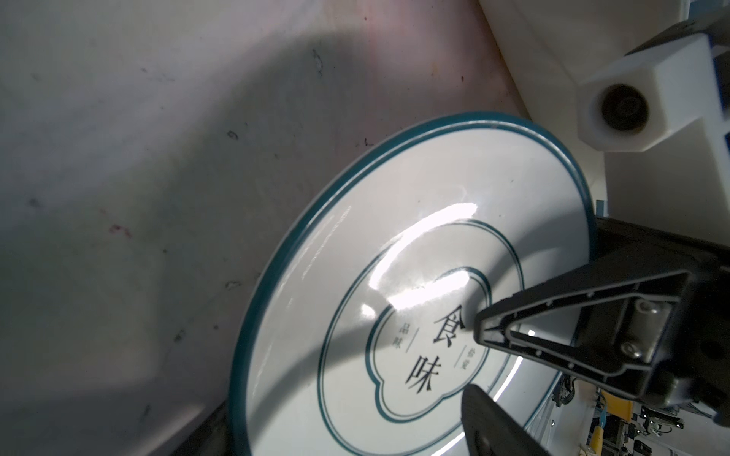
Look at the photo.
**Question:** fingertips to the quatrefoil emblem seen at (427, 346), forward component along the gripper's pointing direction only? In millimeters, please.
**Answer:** about 29 millimeters

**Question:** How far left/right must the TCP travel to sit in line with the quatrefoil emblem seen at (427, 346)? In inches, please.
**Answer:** 1.4 inches right

